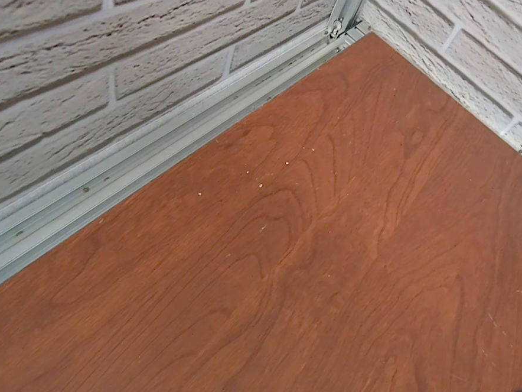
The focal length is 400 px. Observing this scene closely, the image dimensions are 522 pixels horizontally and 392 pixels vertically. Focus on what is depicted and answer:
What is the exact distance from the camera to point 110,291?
0.984 feet

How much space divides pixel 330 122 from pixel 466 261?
0.20 meters

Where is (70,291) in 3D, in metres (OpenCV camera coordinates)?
(-0.126, 0.060, 0.295)

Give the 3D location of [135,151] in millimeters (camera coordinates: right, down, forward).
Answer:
(-116, -40, 400)

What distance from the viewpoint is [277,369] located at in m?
0.29

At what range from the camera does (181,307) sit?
0.30m

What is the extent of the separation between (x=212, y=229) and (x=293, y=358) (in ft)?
0.38

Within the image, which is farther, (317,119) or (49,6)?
(317,119)

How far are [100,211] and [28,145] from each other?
6.7cm

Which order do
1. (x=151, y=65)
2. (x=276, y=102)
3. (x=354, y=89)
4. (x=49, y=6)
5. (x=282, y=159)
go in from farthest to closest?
(x=354, y=89), (x=276, y=102), (x=282, y=159), (x=151, y=65), (x=49, y=6)

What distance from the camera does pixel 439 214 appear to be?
402 millimetres

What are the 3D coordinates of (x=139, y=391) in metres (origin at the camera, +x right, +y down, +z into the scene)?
(-0.075, 0.116, 0.273)

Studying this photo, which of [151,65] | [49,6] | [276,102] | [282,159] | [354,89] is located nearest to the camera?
[49,6]

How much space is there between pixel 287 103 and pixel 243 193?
12.2cm

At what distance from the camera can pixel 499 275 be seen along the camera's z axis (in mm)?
380

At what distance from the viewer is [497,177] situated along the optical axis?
45.4 cm

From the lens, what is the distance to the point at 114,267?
0.31 meters

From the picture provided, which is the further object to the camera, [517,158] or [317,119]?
[517,158]

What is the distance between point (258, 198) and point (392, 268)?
138 millimetres

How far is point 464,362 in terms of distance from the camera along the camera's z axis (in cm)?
32.7

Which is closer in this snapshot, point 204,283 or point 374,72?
point 204,283

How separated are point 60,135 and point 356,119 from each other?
289 mm

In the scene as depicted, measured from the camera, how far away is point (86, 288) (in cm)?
29.8
